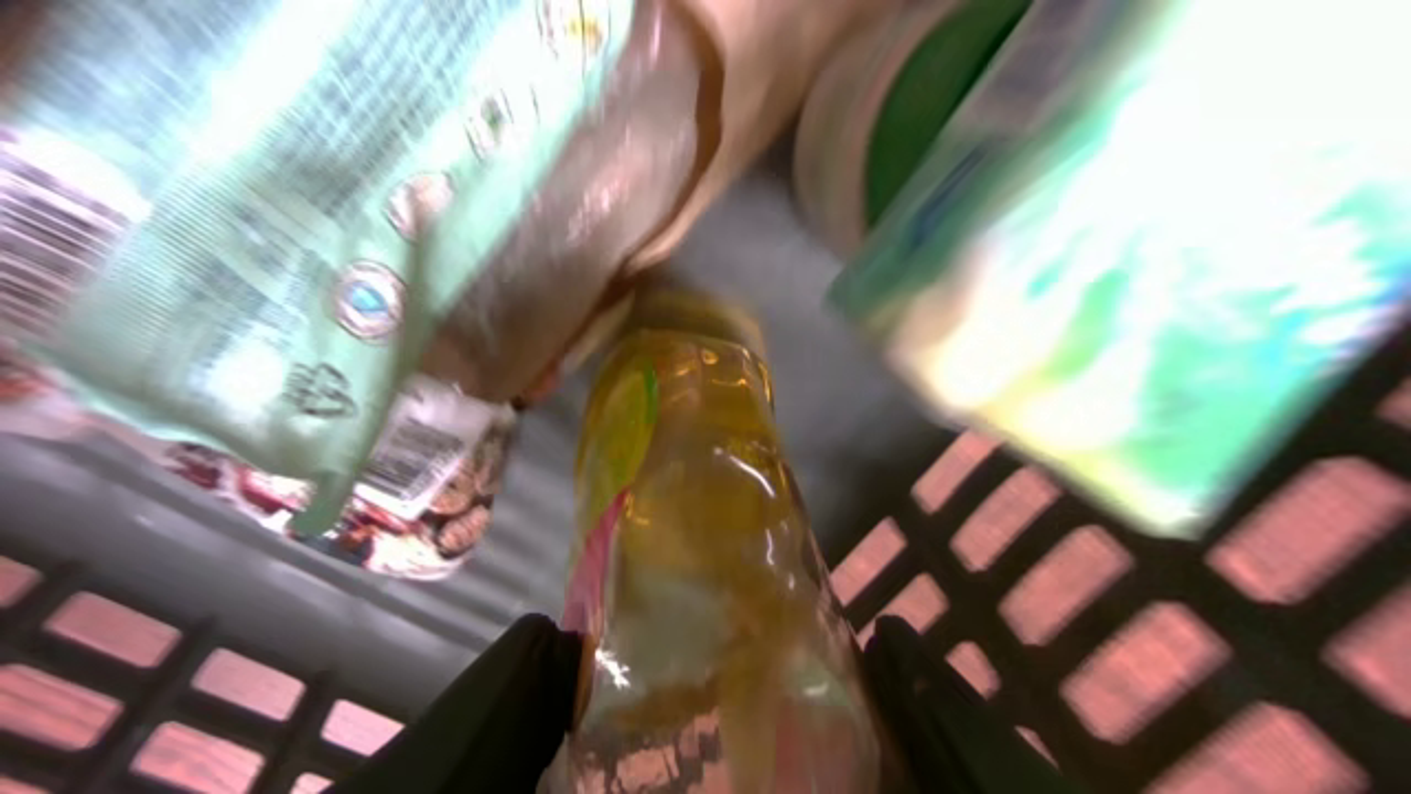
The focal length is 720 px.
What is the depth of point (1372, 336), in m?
0.081
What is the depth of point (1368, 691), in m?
0.102
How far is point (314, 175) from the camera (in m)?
0.109
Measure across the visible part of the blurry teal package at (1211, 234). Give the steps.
Real size ≈ 5.5 cm
Opposite edges: (991, 67), (1368, 354)
Apparent size = √((1368 - 991)² + (354 - 67)²) = 474 px
